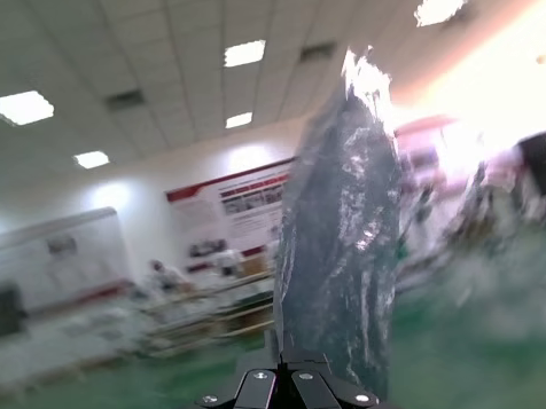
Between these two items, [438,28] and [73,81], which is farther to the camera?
[438,28]

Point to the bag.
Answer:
[338,240]

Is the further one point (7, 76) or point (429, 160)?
point (429, 160)

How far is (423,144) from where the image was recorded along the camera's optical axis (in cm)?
724.8

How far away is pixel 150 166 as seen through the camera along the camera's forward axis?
833.3 cm

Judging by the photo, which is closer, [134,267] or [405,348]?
[405,348]

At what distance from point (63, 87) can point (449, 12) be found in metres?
5.034

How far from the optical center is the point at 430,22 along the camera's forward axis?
6.077 m

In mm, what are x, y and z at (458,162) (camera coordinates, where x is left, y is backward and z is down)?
(-2904, -7095, -671)

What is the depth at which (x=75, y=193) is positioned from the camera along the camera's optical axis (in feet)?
26.520

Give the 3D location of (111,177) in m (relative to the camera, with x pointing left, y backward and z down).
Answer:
(2.979, -8.229, -0.513)

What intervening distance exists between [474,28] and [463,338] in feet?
15.943

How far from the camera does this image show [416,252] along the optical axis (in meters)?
6.673

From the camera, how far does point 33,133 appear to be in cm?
615.5

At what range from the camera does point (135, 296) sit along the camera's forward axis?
701.7 centimetres

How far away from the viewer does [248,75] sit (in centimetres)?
627.7

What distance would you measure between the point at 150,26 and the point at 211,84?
1.783 m

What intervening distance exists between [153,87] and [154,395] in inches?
147.10
